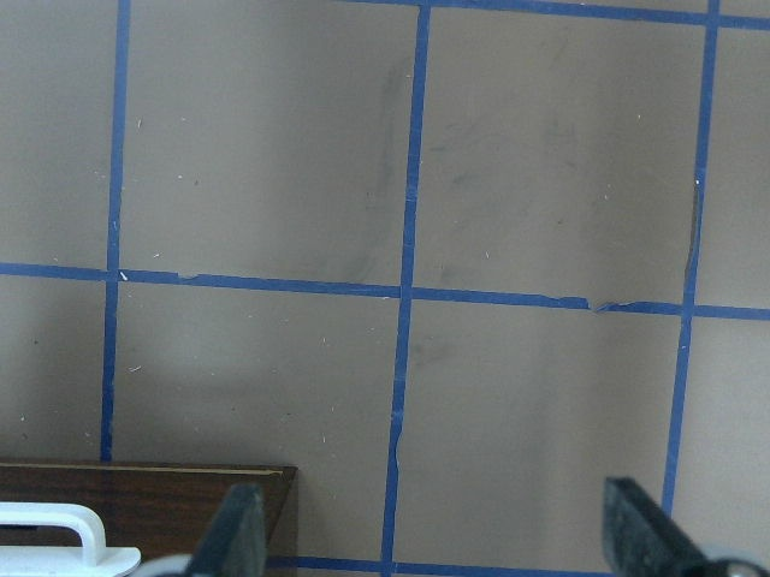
> I'm trying to aim at the white bar handle — tell me the sideways and up/down shift.
Left 18.5 centimetres / down 8.3 centimetres
> how far ahead of the gripper tips is the white bar handle along its axis
13.7 centimetres
